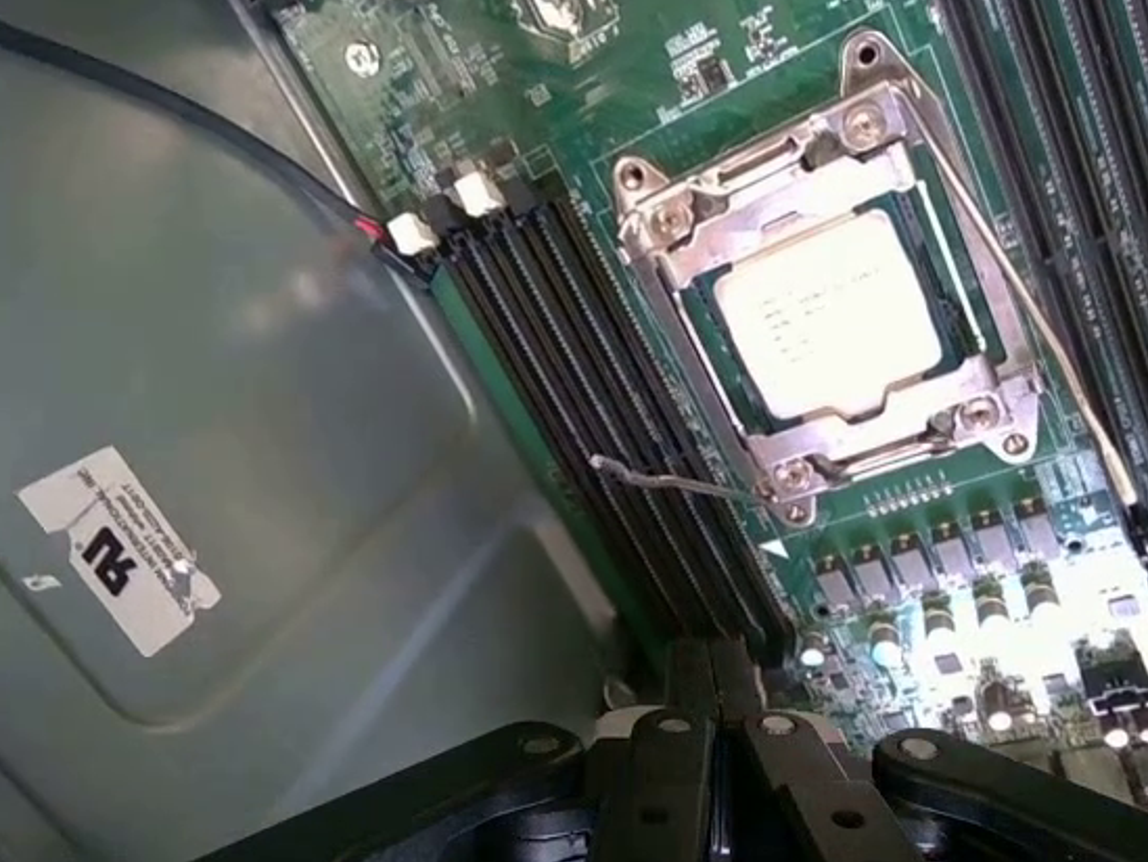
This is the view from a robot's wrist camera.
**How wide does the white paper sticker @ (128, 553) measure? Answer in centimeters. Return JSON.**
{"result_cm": 1.5}

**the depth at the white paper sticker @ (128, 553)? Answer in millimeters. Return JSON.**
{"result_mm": 126}

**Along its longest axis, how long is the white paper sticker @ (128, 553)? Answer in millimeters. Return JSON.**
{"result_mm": 30}

